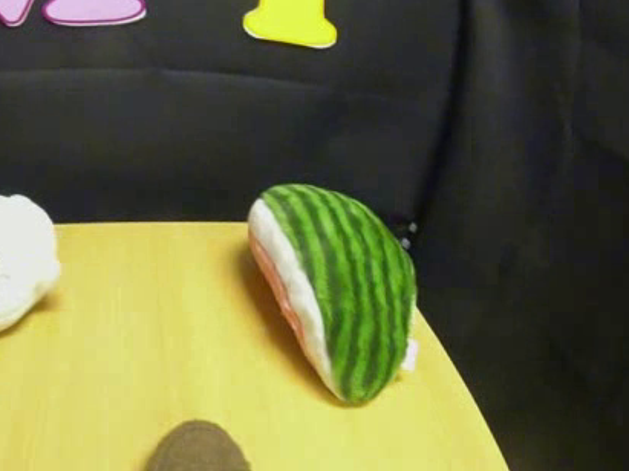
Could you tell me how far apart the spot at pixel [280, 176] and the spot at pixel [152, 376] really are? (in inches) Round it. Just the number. 22
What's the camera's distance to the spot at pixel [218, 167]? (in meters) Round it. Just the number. 0.84
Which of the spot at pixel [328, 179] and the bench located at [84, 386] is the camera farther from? spot at pixel [328, 179]
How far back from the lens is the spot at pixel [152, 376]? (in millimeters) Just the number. 435
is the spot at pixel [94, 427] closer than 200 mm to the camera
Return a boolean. False
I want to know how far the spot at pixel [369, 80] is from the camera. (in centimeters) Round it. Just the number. 88
